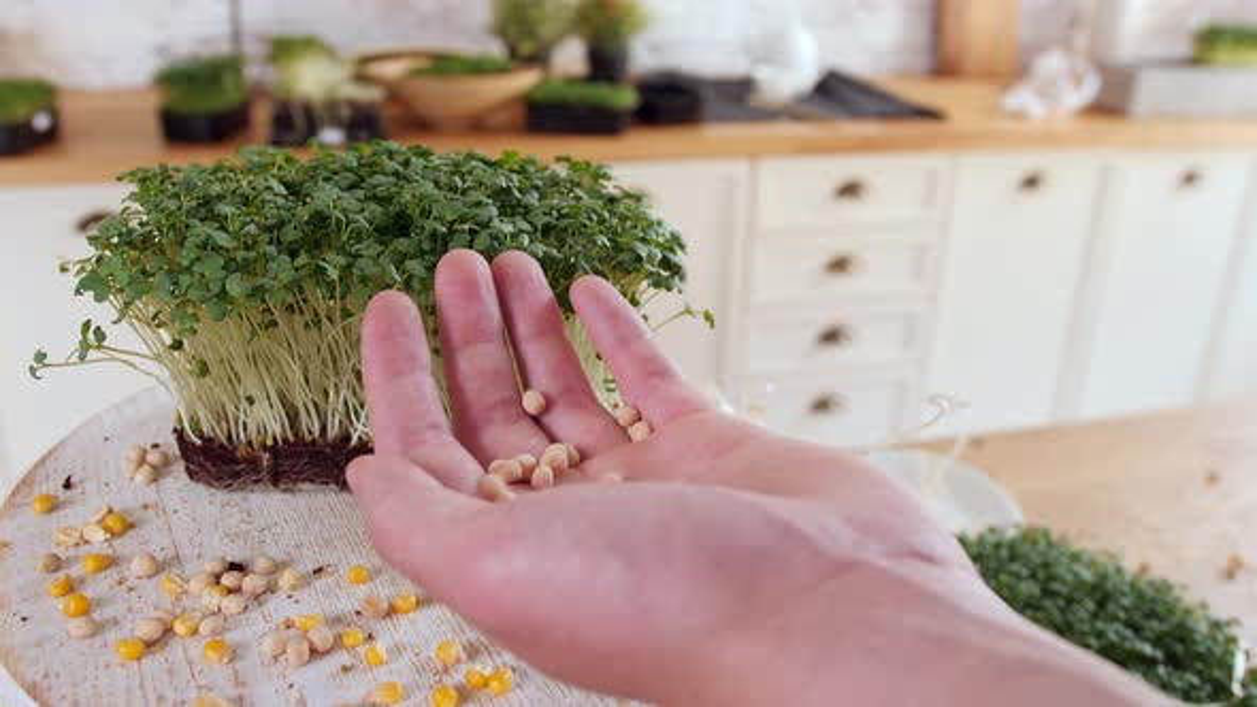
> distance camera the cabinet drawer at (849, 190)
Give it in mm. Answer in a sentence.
The cabinet drawer at (849, 190) is at a depth of 3995 mm.
